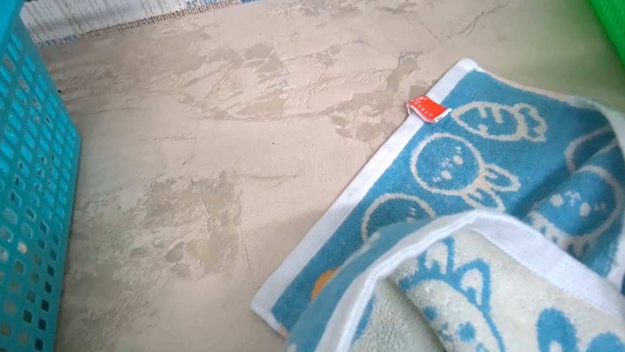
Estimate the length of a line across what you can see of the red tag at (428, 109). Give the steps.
True size ≈ 2.7 cm
Edge pixels: (411, 100), (442, 117)
Apparent size = √((442 - 411)² + (117 - 100)²) = 35 px
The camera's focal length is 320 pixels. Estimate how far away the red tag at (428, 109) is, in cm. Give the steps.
Depth = focal length × true size / apparent size = 320 × 2.7 / 35 = 24.7 cm
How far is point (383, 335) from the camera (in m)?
0.134
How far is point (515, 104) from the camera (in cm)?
24.5
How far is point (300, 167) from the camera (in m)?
0.240
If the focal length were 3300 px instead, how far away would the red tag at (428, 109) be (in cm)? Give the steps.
Depth = focal length × true size / apparent size = 3300 × 2.7 / 35 = 254.6 cm
